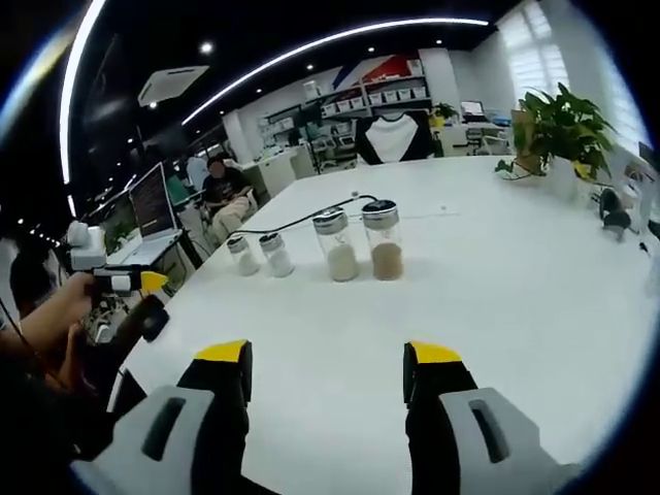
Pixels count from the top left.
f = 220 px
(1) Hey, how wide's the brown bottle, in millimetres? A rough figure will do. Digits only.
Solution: 48
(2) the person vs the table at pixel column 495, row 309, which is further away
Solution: person
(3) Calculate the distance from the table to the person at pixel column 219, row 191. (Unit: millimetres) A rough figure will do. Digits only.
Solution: 2437
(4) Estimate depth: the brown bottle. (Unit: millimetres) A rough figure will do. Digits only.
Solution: 317
